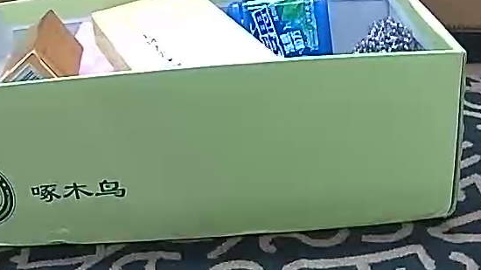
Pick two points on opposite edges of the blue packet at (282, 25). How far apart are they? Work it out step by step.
Real size ~ 4.6 cm
Opposite edges: (246, 29), (329, 21)
Apparent size = sqrt((329 - 246)**2 + (29 - 21)**2) = 83 px
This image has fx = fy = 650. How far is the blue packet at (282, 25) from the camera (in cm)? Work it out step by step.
Depth = focal length * real size / apparent size = 650 * 4.6 / 83 = 36.0 cm
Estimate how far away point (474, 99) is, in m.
0.41
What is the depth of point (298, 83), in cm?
25.2
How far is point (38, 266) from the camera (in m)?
0.28
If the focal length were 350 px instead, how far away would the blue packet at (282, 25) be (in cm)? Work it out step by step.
Depth = focal length * real size / apparent size = 350 * 4.6 / 83 = 19.4 cm
